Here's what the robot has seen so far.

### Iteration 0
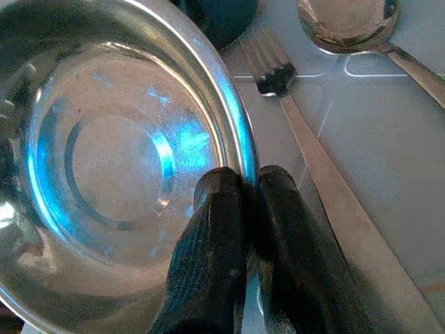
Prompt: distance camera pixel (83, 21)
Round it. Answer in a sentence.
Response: Looking through the camera, pixel (83, 21) is about 11 cm away.


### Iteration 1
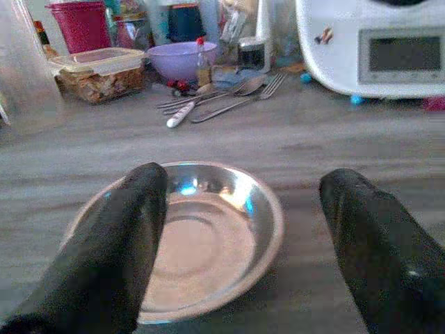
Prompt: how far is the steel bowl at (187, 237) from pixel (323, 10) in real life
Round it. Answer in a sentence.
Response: Measured in 3D, the distance from pixel (323, 10) to the steel bowl at (187, 237) is 38 cm.

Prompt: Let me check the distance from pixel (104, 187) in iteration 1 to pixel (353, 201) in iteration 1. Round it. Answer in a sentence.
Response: The straight-line distance between pixel (104, 187) in iteration 1 and pixel (353, 201) in iteration 1 is 23 cm.

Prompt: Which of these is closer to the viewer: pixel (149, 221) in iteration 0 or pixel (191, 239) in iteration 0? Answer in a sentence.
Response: Comparing pixel (149, 221) in iteration 0 and pixel (191, 239) in iteration 0, the smaller distance from the camera belongs to pixel (191, 239) in iteration 0.

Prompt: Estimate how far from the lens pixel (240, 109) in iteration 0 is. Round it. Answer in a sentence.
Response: Looking through the camera, pixel (240, 109) in iteration 0 is about 8 cm away.

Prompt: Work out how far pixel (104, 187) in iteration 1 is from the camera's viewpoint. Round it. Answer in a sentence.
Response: The z-distance from the camera to pixel (104, 187) in iteration 1 is 26 cm.

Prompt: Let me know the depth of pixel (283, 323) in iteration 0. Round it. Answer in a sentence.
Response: The distance between the lens and pixel (283, 323) in iteration 0 is 6 cm.

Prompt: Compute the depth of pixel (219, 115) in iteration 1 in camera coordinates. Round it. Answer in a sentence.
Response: Seen from the camera, pixel (219, 115) in iteration 1 lies at a depth of 39 cm.

